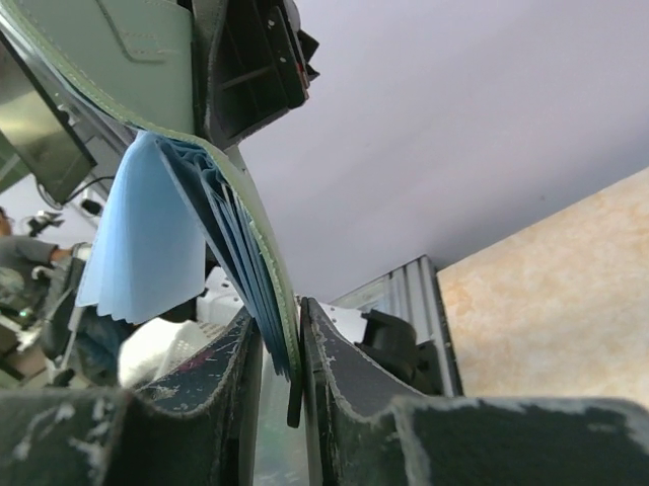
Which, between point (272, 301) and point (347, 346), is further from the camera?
point (272, 301)

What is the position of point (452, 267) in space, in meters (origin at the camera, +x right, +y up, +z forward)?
(0.213, -0.042, 0.748)

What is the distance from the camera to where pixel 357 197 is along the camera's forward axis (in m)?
0.77

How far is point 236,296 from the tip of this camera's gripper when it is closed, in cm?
36.6

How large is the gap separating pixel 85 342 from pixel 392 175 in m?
0.53

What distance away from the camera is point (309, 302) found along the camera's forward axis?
0.445ft

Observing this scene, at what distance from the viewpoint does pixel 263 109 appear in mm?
227

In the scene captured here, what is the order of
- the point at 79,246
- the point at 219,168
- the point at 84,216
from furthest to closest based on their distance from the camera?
the point at 84,216 > the point at 79,246 > the point at 219,168

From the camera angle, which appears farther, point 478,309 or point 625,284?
point 478,309

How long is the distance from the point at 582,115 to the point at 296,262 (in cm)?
52.2

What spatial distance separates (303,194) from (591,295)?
1.474 feet

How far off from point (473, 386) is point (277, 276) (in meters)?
0.51

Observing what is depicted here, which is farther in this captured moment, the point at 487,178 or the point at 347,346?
the point at 487,178

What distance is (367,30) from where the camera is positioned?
0.62 m

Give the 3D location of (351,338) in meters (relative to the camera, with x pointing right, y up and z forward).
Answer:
(0.030, -0.110, 0.507)

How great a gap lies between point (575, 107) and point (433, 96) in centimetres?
20.1

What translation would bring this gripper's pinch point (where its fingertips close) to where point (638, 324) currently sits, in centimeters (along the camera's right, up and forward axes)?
(34.9, -6.6, 33.9)

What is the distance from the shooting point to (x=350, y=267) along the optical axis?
855mm

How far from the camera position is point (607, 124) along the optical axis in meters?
0.66

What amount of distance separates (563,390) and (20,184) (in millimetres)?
3845

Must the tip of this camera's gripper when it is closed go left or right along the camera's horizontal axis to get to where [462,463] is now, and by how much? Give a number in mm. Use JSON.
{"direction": "right", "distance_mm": 24}

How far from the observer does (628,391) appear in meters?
0.45

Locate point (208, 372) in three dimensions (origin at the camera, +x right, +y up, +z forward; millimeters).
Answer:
(-22, -25, 82)

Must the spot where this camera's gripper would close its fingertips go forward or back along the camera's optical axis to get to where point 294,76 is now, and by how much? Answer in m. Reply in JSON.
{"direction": "forward", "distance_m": 0.083}

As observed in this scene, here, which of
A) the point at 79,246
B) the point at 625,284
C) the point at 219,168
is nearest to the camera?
the point at 219,168

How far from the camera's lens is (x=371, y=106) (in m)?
0.68

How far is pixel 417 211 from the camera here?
0.77 metres
